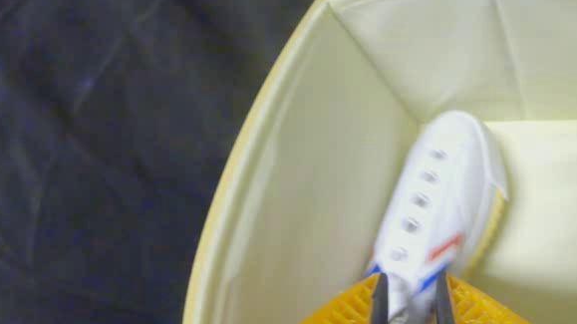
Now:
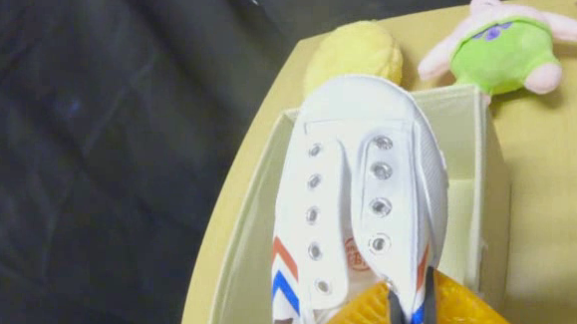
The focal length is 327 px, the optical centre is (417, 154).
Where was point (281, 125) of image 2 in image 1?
[317, 23]
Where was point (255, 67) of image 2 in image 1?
[278, 11]
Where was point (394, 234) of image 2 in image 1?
moved
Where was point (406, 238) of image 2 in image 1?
moved
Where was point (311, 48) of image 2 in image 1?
out of view
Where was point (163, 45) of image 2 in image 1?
out of view
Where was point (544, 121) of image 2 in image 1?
out of view
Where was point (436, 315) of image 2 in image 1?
on the gripper
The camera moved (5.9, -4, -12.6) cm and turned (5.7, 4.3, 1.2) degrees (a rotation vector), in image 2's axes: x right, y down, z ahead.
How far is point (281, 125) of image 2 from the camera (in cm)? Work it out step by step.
Same point in image 1: (317, 23)
Lens distortion: too large to triangulate
Estimated depth ≈ 29.0 cm
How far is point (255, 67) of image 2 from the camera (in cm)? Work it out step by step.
Same point in image 1: (278, 11)
Lens distortion: too large to triangulate
Estimated depth ≈ 79.0 cm
